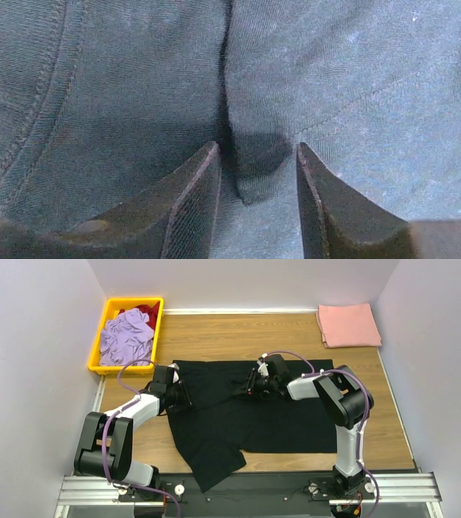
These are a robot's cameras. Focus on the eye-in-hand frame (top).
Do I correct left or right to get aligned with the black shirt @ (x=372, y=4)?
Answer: right
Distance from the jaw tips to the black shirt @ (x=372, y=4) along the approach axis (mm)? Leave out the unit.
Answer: 47
